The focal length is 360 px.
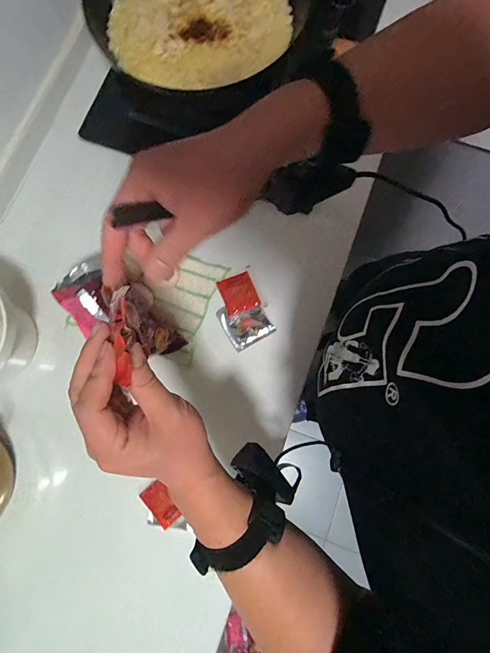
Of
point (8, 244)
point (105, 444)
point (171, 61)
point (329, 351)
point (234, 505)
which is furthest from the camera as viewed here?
point (8, 244)

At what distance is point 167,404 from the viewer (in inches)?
10.34

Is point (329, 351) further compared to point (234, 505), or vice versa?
point (329, 351)

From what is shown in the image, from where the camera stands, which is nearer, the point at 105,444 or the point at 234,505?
the point at 105,444

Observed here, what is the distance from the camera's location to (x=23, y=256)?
624 mm

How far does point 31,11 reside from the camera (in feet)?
1.90

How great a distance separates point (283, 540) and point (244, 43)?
65.9cm

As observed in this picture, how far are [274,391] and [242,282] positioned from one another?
7.27 inches

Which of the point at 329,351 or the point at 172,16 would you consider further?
the point at 172,16

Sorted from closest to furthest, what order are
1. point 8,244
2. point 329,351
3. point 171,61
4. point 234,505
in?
1. point 234,505
2. point 329,351
3. point 171,61
4. point 8,244

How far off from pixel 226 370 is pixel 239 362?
2.4 centimetres

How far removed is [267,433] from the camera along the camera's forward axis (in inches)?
21.29

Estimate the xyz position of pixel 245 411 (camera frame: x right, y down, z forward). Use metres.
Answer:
(0.001, 0.132, 0.550)

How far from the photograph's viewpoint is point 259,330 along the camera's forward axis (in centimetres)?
57.7

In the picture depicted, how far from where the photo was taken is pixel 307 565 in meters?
0.31

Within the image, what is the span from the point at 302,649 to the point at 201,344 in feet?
1.26

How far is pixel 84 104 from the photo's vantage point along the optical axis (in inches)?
24.15

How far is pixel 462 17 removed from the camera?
248 millimetres

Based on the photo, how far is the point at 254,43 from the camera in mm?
537

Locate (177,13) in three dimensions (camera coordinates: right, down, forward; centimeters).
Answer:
(-10.5, -48.9, 55.4)

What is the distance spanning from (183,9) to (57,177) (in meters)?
0.34

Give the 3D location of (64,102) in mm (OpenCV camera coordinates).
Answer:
(-306, -381, 604)

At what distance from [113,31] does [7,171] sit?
0.28 metres
